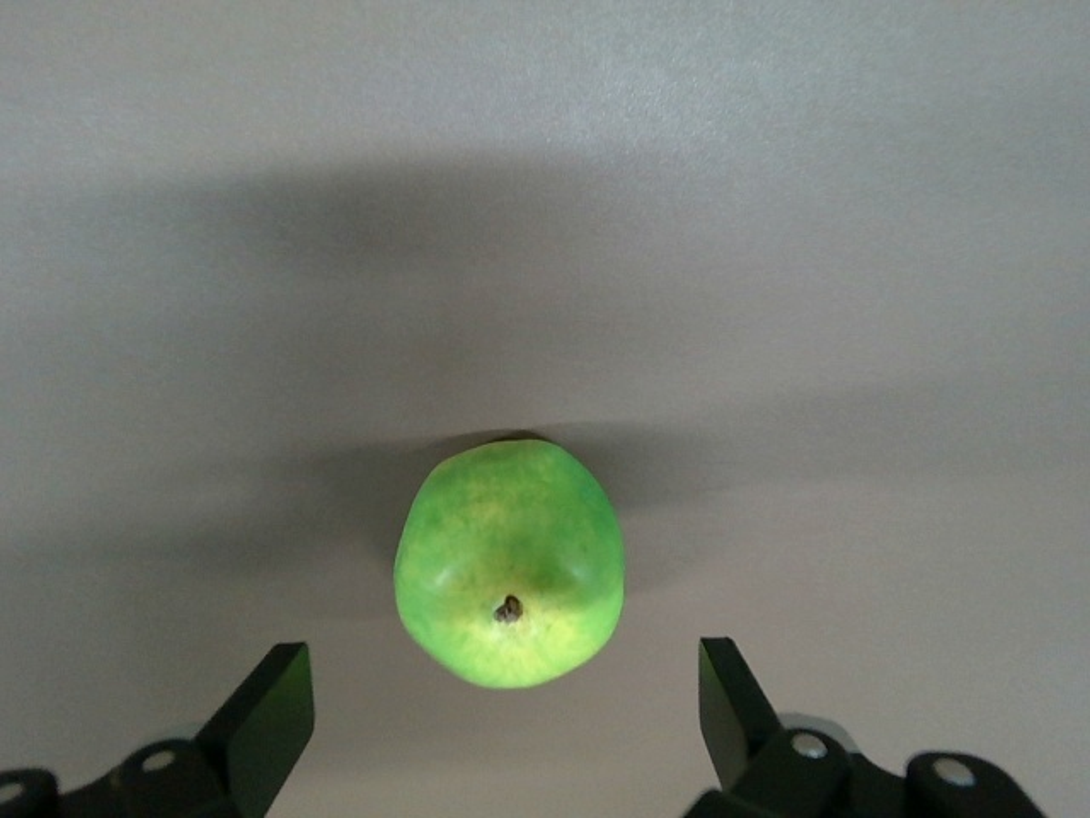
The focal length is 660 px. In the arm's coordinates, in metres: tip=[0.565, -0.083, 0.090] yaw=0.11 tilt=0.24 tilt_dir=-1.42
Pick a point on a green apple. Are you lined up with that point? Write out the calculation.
Green apple: pixel (508, 570)
Spot straight below the gripper: (510, 574)
Gap right in the picture ~ -0.001 m
Gap up in the picture ~ 0.001 m
Picture right, in the arm's axes = (cos(yaw), sin(yaw)) = (cos(0.11), sin(0.11)) = (0.994, 0.110)
Picture up, in the arm's axes = (-sin(yaw), cos(yaw)) = (-0.110, 0.994)
Move = gap right * picture right + gap up * picture up = -0.001 * (0.994, 0.110) + 0.001 * (-0.110, 0.994) = (-0.001, 0.001) m
Target = tip + move = (0.565, -0.083) + (-0.001, 0.001) = (0.564, -0.082) m
Length of the move = sqrt((-0.001)**2 + 0.001**2) = 0.001 m
Lined up (within 0.02 m)? 0.001 < 0.02, so yes
